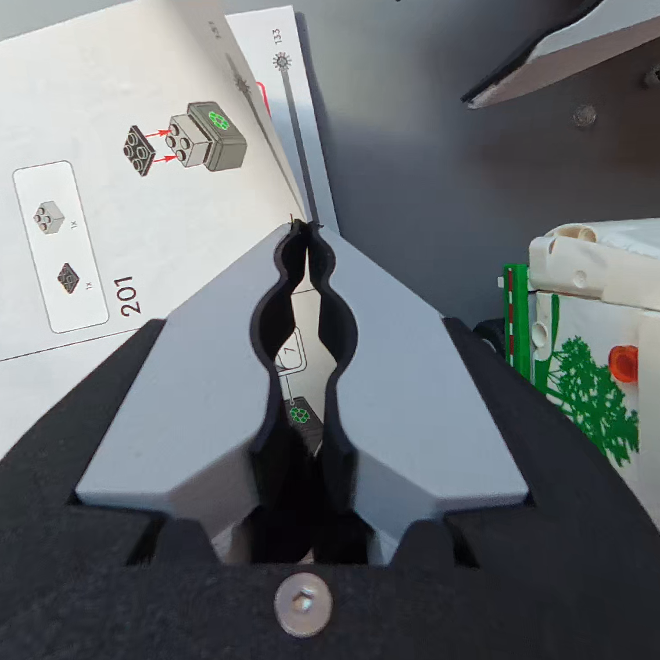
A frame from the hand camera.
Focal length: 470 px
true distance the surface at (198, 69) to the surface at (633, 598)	16.5 cm
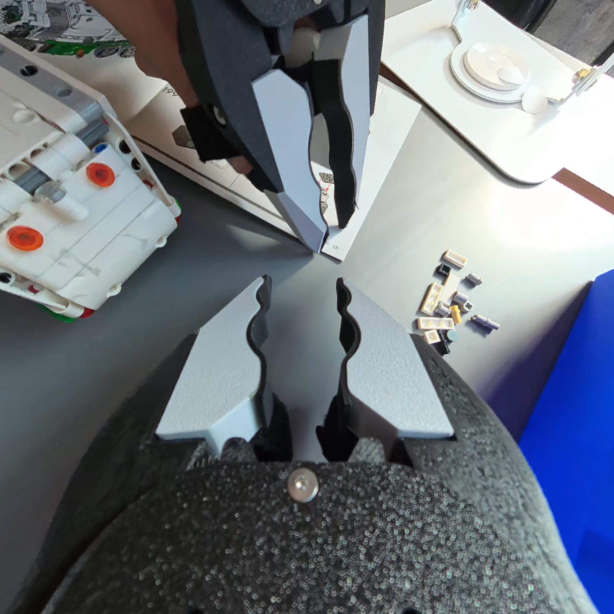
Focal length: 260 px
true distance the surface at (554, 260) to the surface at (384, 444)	22.7 cm
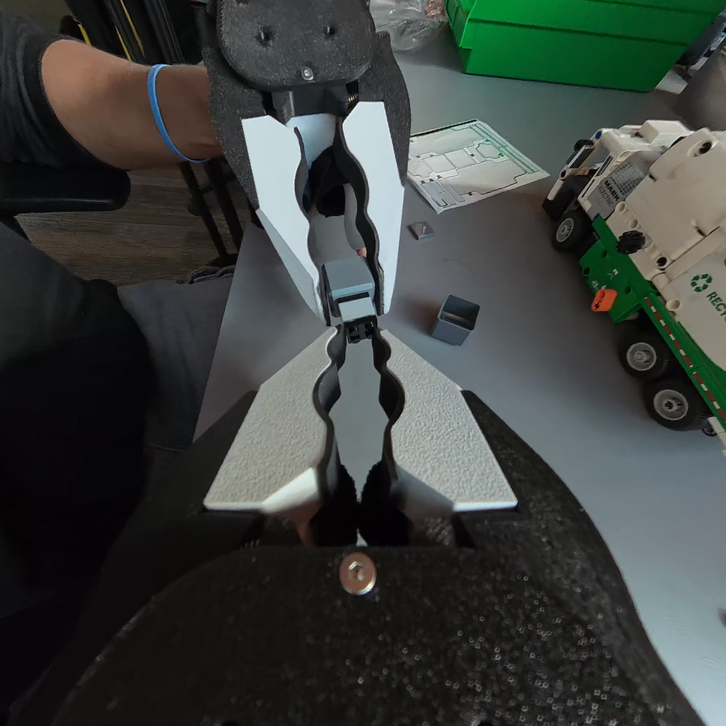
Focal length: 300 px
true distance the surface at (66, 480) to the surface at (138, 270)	120.5 cm
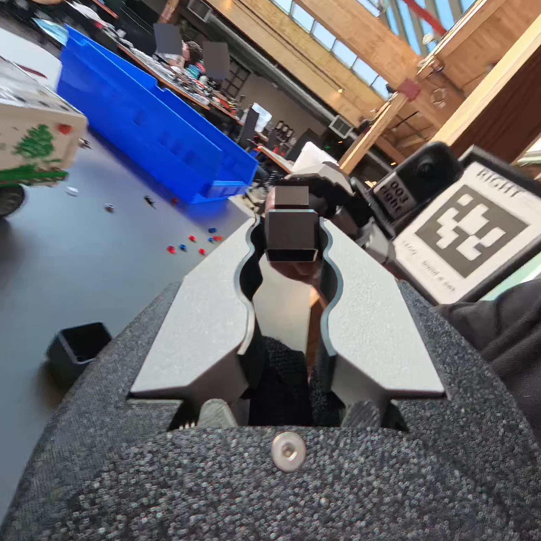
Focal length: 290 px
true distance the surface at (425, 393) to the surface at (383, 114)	561.8 cm
